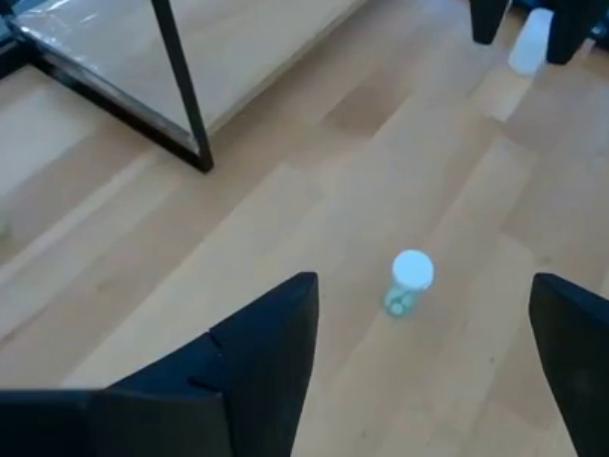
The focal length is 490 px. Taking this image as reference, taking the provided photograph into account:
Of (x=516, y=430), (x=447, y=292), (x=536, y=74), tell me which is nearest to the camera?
(x=516, y=430)

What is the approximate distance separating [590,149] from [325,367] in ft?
1.094

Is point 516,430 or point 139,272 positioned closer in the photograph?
point 516,430

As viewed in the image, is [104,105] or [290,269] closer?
[290,269]

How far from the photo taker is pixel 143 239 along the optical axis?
0.384m

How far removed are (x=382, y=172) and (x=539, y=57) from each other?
0.727 feet

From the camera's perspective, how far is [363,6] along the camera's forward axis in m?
0.534

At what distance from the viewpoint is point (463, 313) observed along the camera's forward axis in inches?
14.04

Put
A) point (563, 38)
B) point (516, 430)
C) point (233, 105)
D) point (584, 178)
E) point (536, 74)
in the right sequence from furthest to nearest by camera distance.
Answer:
point (536, 74), point (584, 178), point (233, 105), point (516, 430), point (563, 38)

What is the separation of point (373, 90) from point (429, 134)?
72mm

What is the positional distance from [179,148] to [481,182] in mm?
262

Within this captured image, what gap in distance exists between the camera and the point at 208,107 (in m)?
0.392

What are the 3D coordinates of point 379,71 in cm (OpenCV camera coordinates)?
(7.6, -15.9, 48.3)

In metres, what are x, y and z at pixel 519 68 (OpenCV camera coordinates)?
(0.229, -0.171, 0.487)

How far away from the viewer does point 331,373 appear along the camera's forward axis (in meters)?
0.335

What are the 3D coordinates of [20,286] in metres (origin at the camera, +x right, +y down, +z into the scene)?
(-0.192, 0.039, 0.365)

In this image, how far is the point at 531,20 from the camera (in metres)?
0.449

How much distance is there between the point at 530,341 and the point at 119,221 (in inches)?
12.69

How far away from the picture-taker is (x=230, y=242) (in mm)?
384

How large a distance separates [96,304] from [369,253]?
195 millimetres

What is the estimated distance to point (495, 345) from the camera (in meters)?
0.344

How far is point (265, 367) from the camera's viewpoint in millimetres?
76

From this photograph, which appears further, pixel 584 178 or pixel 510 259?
pixel 584 178
